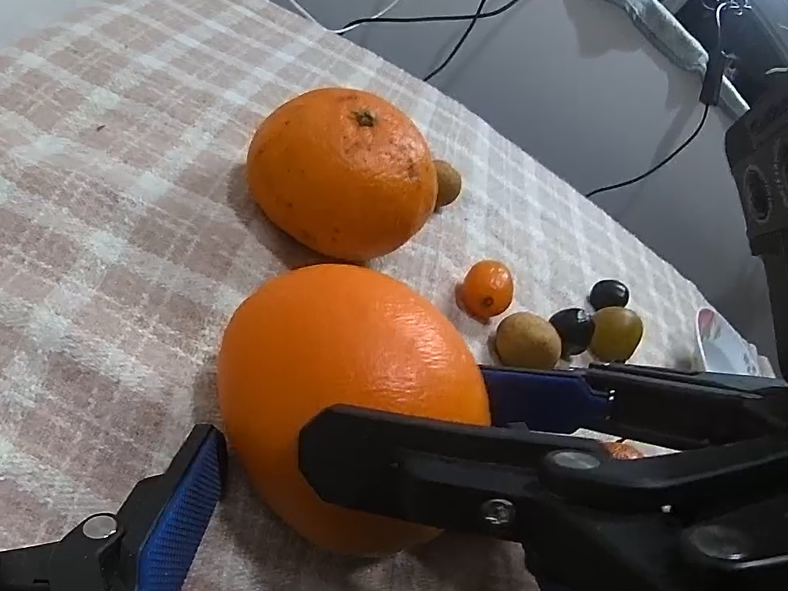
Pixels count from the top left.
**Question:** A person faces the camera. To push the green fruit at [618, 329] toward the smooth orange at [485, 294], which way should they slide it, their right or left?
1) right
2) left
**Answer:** 1

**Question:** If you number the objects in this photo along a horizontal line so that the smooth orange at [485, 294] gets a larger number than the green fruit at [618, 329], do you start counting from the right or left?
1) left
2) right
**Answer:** 2

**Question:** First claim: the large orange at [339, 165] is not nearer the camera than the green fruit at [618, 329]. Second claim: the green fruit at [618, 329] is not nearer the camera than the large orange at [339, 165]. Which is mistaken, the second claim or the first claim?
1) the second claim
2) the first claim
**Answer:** 2

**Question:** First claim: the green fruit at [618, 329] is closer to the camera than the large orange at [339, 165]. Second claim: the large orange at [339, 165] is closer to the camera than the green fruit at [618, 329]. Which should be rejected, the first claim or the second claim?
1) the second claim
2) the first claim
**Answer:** 2

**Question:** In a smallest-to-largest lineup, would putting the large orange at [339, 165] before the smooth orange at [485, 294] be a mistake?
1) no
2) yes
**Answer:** 2

